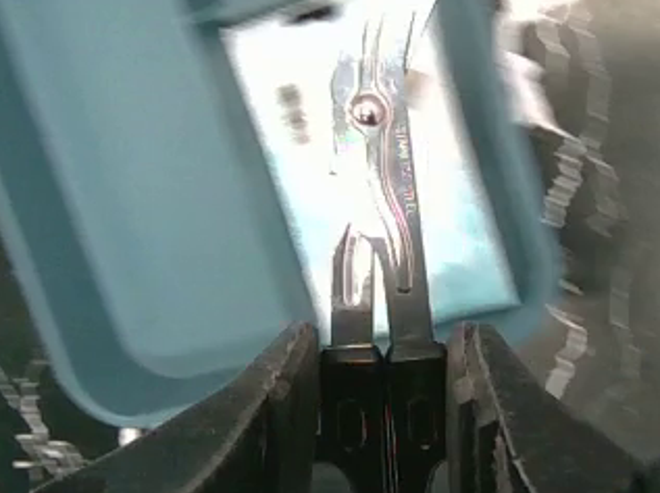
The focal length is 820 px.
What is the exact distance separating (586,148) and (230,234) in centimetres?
11.2

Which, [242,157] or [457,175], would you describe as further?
[242,157]

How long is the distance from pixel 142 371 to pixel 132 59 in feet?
0.33

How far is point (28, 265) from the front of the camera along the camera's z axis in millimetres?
258

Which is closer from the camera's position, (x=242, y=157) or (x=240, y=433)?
(x=240, y=433)

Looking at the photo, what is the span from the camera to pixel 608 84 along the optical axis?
0.703 feet

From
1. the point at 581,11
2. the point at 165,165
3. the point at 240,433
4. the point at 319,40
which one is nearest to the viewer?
the point at 240,433

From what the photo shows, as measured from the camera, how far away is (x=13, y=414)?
0.31 meters

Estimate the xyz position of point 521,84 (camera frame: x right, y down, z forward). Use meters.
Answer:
(0.053, -0.045, 0.222)

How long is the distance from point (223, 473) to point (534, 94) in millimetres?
169

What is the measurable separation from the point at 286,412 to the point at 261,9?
166mm

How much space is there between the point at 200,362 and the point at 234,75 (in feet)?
0.31

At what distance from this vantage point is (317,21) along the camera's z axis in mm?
234

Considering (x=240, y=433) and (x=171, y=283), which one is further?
(x=171, y=283)

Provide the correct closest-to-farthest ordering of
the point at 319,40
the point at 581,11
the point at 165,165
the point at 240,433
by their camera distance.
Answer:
the point at 240,433 < the point at 581,11 < the point at 319,40 < the point at 165,165

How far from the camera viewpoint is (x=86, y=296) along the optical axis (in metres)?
0.27

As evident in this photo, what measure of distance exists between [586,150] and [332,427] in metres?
0.13

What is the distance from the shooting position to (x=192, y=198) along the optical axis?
0.26 m

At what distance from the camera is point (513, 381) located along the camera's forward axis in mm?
108

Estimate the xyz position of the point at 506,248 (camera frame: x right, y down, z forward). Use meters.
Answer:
(0.051, 0.001, 0.231)

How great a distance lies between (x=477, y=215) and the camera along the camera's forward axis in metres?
0.23

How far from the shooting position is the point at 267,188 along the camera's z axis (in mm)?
254

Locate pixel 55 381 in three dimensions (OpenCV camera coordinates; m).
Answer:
(-0.095, 0.047, 0.300)
